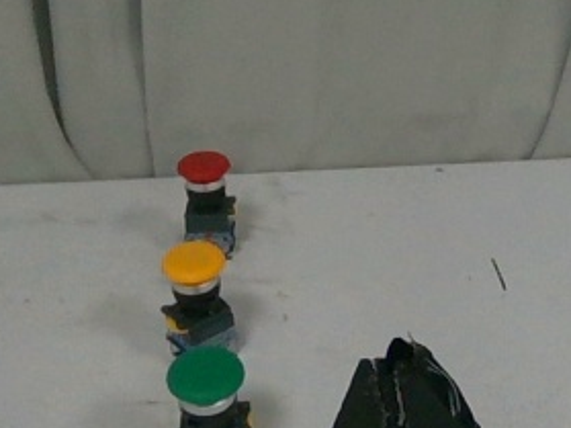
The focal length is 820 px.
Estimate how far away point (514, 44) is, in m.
0.65
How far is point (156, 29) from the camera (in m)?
0.62
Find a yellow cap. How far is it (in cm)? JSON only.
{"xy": [191, 265], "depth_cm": 48.2}
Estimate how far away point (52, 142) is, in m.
0.69
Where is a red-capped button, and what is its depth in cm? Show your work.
Pixel: (199, 166)
Endpoints: (178, 173), (228, 161)
Size in the image = √((228 - 178)² + (173 - 161)²) = 51 px
True size ≈ 3.6 cm
Depth = focal length × true size / size in the image = 820 × 3.6 / 51 = 57.9 cm
